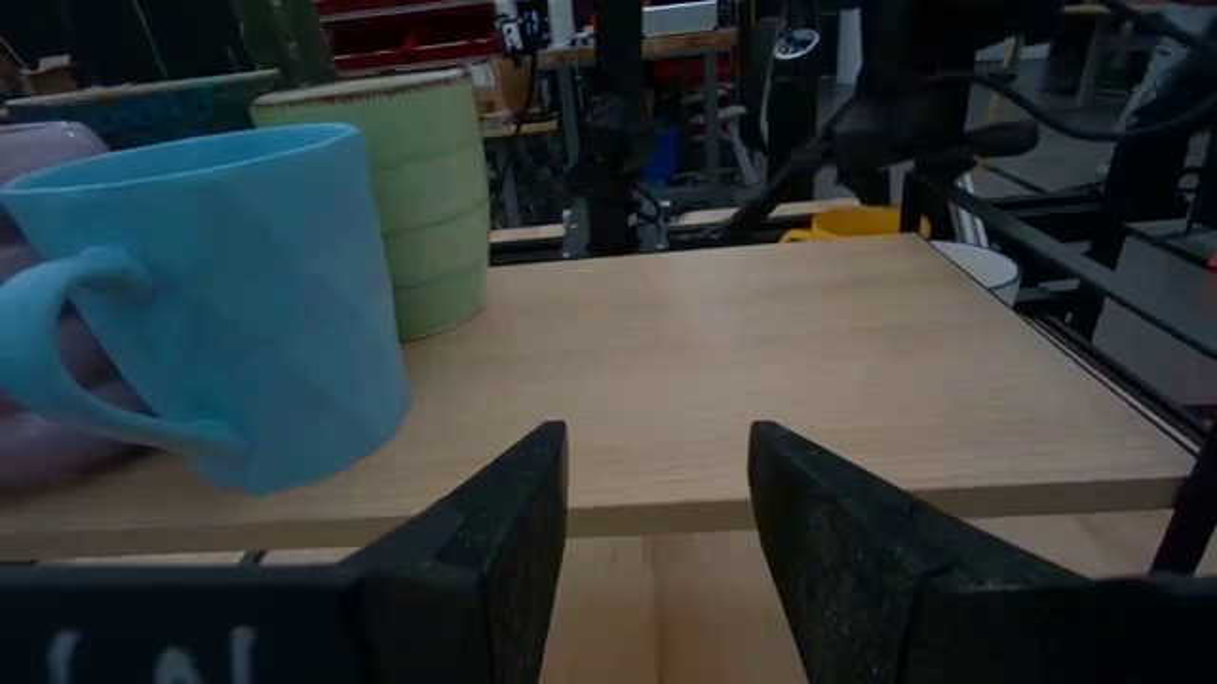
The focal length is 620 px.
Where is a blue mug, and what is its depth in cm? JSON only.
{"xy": [204, 236], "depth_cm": 14.7}
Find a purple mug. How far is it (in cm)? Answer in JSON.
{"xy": [48, 449], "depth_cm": 18.9}
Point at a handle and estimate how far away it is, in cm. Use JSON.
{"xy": [103, 268], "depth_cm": 14.0}
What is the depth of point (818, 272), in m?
0.301
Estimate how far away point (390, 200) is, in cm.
23.5
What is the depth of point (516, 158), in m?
3.160
